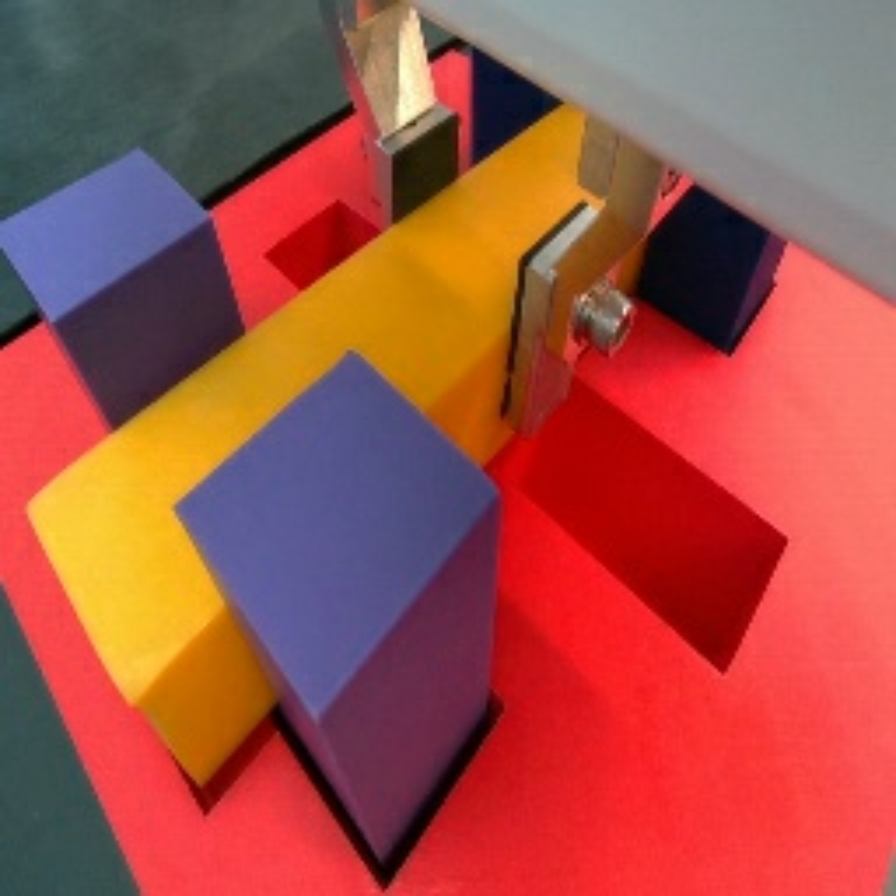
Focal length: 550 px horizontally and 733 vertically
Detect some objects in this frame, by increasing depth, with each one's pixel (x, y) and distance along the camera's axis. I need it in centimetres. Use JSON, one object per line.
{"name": "purple block", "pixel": [351, 540], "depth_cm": 6.4}
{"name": "purple block", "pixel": [120, 264], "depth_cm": 9.4}
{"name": "red board", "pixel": [617, 757], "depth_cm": 10.6}
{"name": "dark blue block", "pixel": [708, 267], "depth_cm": 15.0}
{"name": "dark blue block", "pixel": [505, 103], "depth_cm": 17.4}

